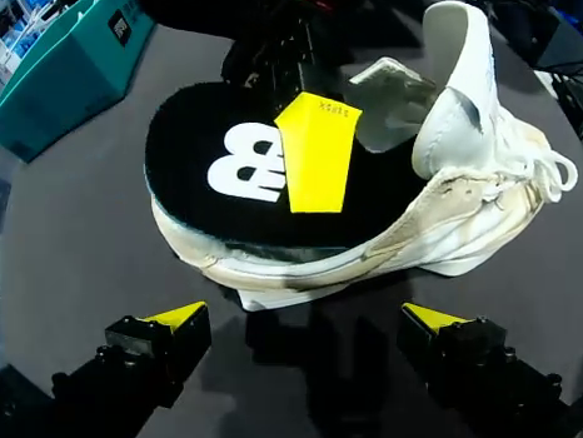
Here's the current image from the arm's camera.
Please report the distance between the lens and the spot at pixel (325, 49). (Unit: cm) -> Approx. 8.6 cm
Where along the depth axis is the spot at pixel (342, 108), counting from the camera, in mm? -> Approx. 83 mm
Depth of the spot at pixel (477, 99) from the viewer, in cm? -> Approx. 5.6 cm
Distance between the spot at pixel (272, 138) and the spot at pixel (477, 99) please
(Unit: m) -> Approx. 0.067 m
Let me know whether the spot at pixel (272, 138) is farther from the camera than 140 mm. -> No
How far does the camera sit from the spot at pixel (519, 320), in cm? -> Approx. 14.6 cm
